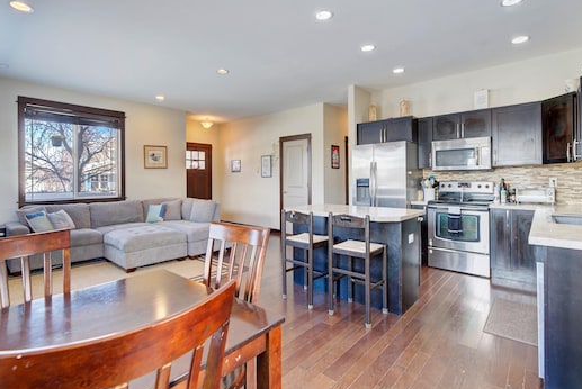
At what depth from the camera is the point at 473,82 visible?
15.2 feet

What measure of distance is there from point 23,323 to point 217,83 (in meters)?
4.49

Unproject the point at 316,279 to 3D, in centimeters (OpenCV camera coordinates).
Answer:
(27, 91, 339)

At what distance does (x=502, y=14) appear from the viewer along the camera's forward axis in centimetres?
307

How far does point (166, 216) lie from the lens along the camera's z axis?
5647 millimetres

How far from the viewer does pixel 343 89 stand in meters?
5.37

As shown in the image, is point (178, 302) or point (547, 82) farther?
point (547, 82)

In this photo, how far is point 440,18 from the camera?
312 cm

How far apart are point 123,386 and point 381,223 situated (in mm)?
2722

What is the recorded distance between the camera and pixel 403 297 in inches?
115

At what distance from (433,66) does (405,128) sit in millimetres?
860

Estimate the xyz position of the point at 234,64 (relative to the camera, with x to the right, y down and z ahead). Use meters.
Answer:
(-0.75, -1.70, 4.21)

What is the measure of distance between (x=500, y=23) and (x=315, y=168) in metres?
3.69

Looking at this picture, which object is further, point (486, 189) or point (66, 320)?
point (486, 189)

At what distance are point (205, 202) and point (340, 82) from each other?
2965 millimetres

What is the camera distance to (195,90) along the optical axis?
532cm

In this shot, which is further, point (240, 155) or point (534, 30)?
point (240, 155)

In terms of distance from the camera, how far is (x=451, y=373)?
6.65ft

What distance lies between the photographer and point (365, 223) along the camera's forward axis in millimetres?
2659

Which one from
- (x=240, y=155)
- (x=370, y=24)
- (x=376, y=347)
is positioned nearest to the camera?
(x=376, y=347)

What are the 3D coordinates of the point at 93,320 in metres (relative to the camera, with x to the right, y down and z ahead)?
(-0.71, 0.45, 1.11)

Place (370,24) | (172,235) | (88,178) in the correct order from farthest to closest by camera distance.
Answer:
(88,178) → (172,235) → (370,24)

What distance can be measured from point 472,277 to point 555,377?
238 cm
